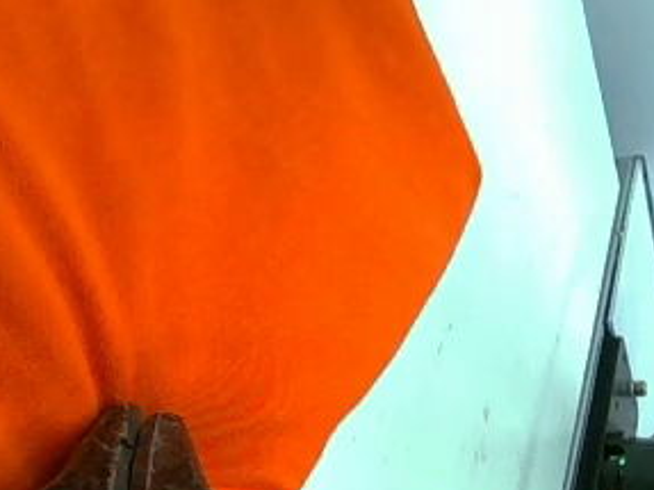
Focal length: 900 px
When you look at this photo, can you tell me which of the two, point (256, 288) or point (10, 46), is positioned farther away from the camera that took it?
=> point (256, 288)
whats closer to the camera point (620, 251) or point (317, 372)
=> point (317, 372)
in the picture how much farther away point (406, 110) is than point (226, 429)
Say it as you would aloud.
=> three inches
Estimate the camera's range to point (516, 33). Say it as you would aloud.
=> sixteen inches
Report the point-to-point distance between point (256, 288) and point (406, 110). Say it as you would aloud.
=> three inches
